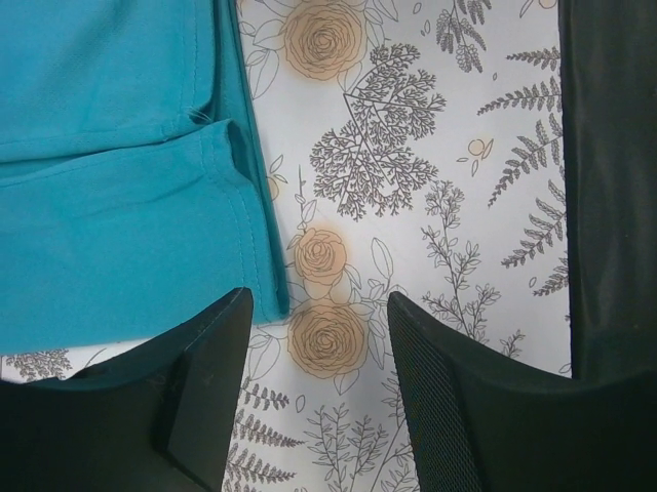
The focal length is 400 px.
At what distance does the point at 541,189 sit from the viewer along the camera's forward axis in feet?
0.603

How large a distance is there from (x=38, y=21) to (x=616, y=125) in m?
0.290

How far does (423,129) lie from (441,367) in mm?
138

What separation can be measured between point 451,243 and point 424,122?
5.9 cm

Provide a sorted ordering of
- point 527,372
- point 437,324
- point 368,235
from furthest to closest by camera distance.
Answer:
point 368,235
point 437,324
point 527,372

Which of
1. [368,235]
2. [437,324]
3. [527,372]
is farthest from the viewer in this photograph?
[368,235]

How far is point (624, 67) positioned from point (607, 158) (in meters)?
0.041

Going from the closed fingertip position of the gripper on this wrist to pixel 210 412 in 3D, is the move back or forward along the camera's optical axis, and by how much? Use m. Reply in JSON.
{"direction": "back", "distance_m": 0.051}

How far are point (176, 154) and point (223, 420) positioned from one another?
13.6 centimetres

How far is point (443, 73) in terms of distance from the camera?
0.617 ft

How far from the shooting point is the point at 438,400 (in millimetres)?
83

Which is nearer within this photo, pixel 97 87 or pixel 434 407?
pixel 434 407

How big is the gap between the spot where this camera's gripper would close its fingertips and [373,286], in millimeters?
54

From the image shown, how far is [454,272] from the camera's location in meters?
0.190

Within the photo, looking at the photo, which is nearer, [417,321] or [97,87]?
[417,321]

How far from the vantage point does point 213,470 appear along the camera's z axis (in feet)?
0.330

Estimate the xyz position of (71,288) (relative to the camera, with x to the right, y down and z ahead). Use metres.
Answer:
(-0.132, 0.021, 0.211)

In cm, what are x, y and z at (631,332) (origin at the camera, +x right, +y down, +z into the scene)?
(14.1, 3.8, 18.1)

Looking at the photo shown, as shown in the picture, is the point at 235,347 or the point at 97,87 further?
the point at 97,87

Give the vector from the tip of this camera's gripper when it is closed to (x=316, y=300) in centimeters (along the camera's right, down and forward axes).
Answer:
(0.0, 0.7, 5.0)

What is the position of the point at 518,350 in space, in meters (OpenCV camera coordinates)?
(0.093, 0.047, 0.187)

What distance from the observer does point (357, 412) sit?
19.9 centimetres

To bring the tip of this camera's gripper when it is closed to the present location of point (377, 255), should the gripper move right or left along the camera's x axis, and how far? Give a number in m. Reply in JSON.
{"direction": "right", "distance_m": 0.029}

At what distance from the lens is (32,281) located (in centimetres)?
21.5

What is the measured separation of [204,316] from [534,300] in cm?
15.1

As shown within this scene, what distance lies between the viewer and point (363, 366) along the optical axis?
0.648 ft

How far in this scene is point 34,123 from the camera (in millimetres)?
210
